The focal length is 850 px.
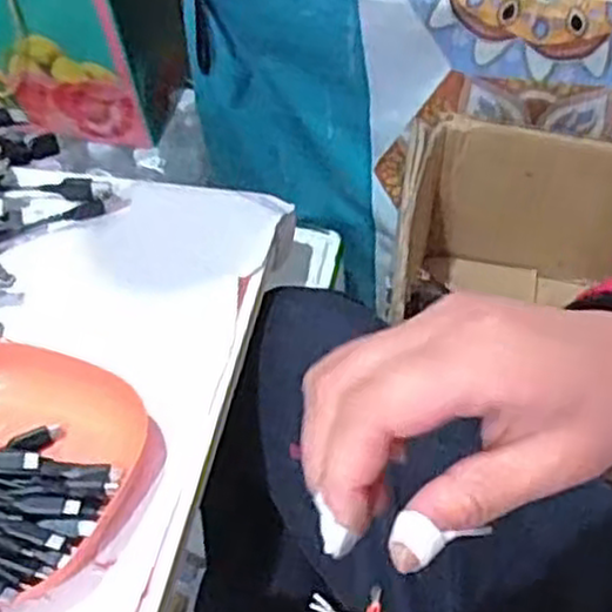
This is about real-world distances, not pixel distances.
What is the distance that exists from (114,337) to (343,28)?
380mm

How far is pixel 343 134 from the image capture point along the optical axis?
878 millimetres

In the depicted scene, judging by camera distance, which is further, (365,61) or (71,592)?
(365,61)

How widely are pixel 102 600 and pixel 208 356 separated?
14.9 cm

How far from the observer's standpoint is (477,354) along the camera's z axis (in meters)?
0.25

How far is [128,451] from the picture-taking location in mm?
466

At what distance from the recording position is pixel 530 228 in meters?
0.86

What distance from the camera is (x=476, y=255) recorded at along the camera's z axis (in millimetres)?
894

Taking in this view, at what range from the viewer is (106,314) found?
1.803 feet

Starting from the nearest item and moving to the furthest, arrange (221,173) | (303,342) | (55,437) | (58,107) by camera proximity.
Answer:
(55,437)
(303,342)
(221,173)
(58,107)

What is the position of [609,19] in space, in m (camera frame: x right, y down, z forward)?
(0.252, -0.236, 0.706)

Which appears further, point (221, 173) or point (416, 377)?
point (221, 173)

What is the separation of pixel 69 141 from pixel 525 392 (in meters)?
0.95

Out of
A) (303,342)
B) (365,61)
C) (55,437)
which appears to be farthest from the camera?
(365,61)

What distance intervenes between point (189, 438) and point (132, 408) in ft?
0.11

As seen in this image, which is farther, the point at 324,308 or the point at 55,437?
the point at 324,308

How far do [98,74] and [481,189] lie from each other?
0.45 m

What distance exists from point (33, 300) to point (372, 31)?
1.263 ft

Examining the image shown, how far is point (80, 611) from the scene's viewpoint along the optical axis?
41.8 centimetres

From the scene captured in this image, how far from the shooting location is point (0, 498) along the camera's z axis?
43.8cm

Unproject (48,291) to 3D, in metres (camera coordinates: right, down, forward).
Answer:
(-0.156, -0.006, 0.561)

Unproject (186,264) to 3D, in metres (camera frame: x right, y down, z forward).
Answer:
(-0.074, -0.024, 0.566)

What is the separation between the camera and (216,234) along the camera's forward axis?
57.8 centimetres
